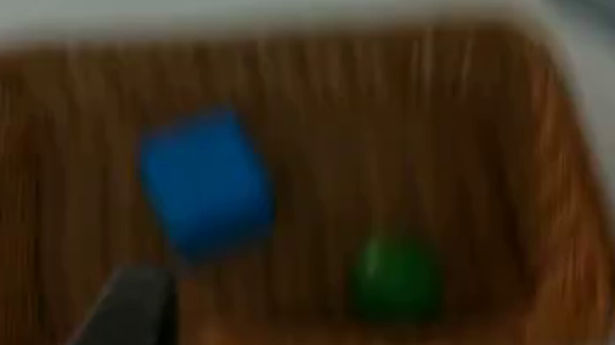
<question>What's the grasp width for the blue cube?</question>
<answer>around 2 in</answer>
